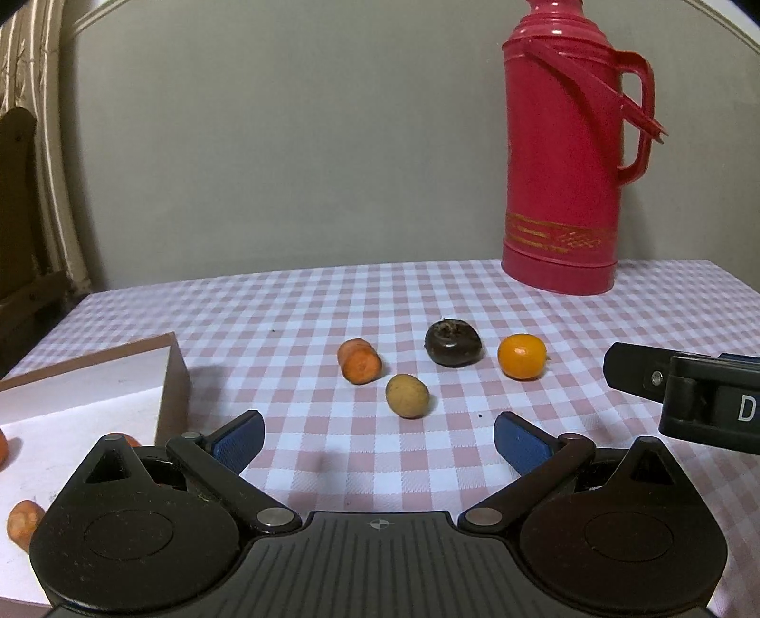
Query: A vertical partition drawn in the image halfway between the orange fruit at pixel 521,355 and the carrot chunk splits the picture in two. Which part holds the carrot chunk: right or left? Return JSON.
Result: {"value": "left"}
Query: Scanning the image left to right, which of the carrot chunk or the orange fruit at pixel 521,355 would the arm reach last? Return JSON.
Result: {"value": "the orange fruit"}
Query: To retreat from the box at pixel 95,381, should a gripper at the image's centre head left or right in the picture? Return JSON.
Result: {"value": "right"}
